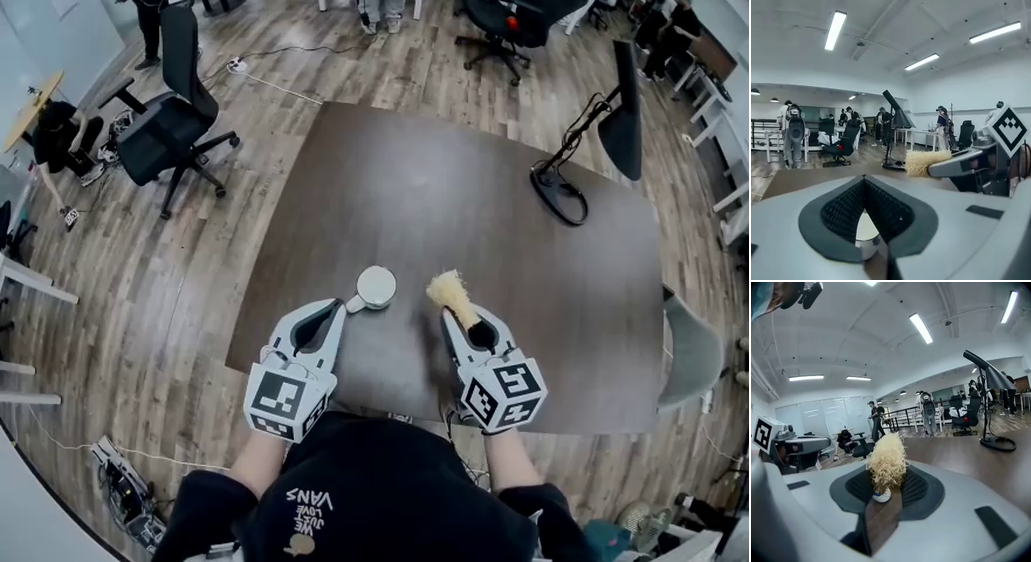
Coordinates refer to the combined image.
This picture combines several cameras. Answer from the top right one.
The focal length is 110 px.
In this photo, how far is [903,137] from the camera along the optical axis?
5.65 m

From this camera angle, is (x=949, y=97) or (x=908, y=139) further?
(x=908, y=139)

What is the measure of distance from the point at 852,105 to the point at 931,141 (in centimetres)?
367.2

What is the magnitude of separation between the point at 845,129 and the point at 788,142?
128.4cm

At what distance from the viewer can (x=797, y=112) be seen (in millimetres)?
1664

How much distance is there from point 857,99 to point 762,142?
4.18 m

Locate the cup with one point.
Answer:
(867, 230)

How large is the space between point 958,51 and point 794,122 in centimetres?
505.9

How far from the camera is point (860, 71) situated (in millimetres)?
3581

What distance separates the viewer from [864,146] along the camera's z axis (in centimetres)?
455.9

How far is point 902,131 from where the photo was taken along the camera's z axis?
5.71 metres

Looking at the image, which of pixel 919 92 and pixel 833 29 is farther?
pixel 919 92

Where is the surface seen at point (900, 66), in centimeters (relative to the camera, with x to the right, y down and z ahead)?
(51.5, -293.6, 414.7)

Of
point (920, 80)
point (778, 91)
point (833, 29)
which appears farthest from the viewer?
point (920, 80)

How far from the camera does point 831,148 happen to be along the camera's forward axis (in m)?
2.24

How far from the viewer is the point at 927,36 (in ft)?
8.09

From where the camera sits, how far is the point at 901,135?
575.7 cm

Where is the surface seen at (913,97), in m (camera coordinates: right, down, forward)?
(1.107, -1.966, 5.214)
